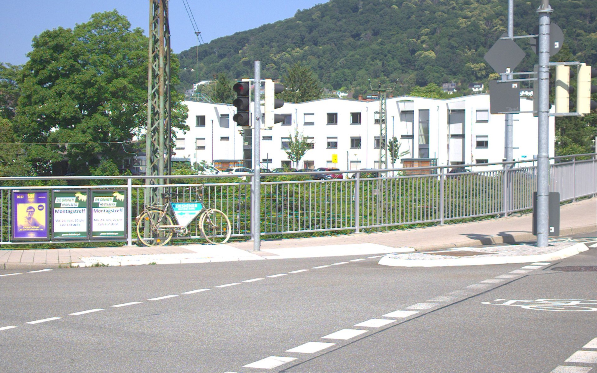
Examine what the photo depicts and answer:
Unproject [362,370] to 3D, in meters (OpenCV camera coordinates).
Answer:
(0.49, 1.38, 7.87)

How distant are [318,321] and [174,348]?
5.98 feet

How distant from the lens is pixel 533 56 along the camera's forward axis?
18.3 meters

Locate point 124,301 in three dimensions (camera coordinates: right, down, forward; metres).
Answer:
(-1.94, 1.34, 12.05)

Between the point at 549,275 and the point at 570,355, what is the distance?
6.37 meters

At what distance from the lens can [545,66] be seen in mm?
18357

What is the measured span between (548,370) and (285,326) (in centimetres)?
291

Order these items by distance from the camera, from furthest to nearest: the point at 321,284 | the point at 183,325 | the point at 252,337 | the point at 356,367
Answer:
the point at 321,284
the point at 183,325
the point at 252,337
the point at 356,367

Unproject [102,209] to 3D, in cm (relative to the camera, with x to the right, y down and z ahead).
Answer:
(-357, 50, 1962)

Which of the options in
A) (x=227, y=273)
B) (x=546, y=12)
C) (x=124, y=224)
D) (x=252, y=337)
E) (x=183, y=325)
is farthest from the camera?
(x=124, y=224)

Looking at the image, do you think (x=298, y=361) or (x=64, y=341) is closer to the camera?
(x=298, y=361)

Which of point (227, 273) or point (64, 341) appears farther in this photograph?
point (227, 273)

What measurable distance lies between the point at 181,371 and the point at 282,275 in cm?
703

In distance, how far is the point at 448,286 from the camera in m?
13.4

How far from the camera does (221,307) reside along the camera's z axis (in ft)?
37.5

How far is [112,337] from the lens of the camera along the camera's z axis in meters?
9.59

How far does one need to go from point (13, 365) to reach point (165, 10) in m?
22.0

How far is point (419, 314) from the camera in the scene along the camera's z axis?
10.8 meters

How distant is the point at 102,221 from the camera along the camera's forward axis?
64.3ft

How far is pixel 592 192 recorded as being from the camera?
3019 centimetres

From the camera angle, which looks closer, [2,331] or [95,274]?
[2,331]

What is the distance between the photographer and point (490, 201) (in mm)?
24412

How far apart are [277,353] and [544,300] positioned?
14.0 ft
